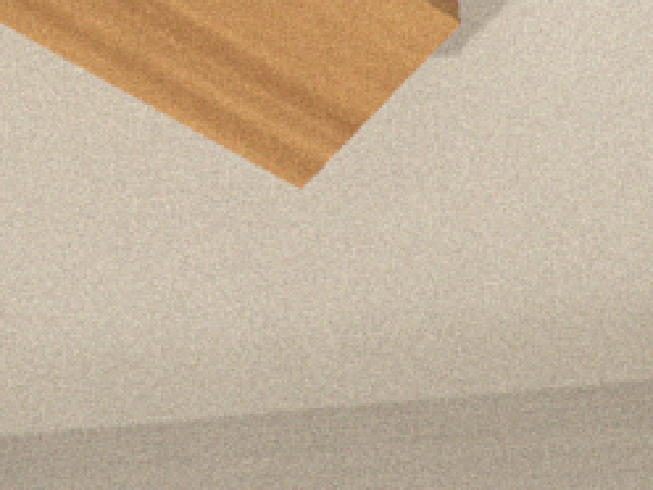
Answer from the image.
the tray near (483, 291) camera distance	23 cm
closer to camera (the point at (96, 172) vs the point at (427, 446))	the point at (96, 172)
distance camera to the point at (193, 312)	23 cm
camera distance the point at (288, 296) minus the point at (580, 69)	4 cm
viewer distance to the point at (359, 251)	22 cm
